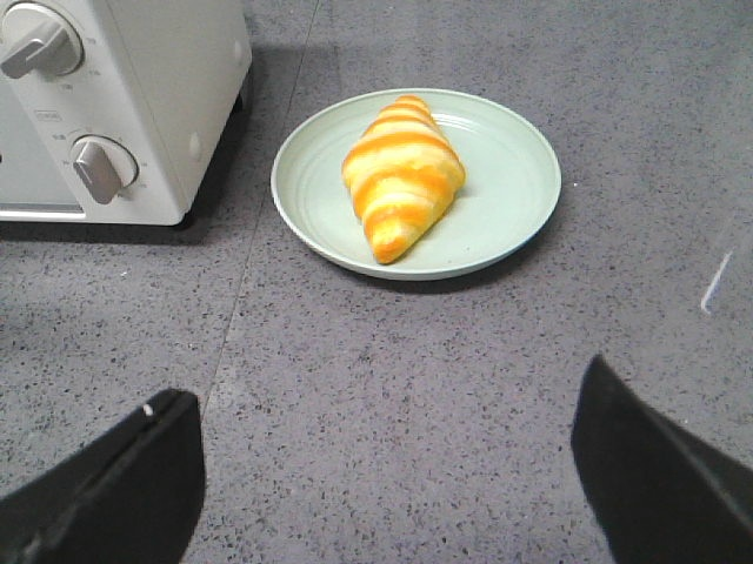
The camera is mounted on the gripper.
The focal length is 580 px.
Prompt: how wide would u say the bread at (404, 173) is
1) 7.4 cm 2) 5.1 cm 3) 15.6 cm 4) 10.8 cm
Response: 1

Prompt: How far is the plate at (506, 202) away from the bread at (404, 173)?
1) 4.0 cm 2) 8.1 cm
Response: 2

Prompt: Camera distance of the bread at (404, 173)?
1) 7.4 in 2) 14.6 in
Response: 2

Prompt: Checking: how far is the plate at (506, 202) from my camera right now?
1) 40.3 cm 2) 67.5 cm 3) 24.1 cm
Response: 1

